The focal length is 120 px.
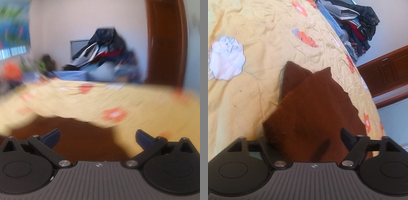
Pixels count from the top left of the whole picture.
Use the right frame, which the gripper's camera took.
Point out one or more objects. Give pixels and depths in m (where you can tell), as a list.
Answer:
- bed [238, 107]: 0.115 m
- brown garment [312, 111]

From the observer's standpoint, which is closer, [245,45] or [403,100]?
[245,45]

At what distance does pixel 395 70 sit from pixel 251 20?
2.87 metres

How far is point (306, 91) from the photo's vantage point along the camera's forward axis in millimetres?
191

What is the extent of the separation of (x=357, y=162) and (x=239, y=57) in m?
0.17

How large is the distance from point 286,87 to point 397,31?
273.9cm

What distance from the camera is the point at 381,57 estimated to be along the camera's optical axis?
202.8 cm

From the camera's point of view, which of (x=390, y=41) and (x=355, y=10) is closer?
(x=355, y=10)

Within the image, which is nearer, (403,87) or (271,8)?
(271,8)

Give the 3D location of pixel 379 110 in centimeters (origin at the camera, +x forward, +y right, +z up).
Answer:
(149.5, 107.2, -15.4)

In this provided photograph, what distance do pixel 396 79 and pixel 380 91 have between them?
549 mm

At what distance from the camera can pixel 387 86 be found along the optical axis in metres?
2.33

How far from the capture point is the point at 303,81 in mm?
197

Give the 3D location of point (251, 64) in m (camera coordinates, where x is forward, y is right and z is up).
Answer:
(0.144, -0.080, 0.050)

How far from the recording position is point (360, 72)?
95.02 inches

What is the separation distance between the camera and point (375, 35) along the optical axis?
1817 mm

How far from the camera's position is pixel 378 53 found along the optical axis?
2022 mm

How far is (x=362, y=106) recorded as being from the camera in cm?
48.4
